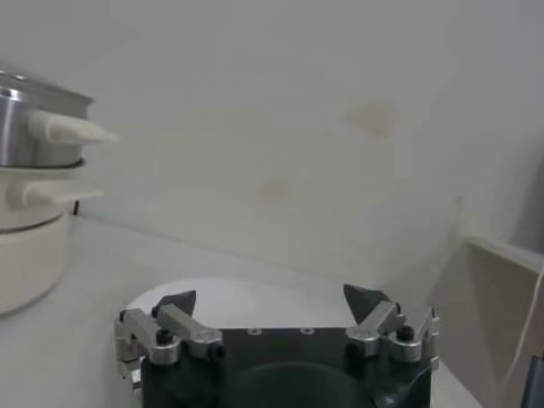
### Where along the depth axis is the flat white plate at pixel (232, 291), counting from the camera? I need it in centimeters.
49.2

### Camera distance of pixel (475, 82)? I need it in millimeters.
717

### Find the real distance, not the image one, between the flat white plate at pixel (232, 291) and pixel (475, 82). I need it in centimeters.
60.7

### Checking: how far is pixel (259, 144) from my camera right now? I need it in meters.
0.700

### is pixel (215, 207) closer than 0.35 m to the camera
no

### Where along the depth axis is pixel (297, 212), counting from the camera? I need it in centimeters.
72.7

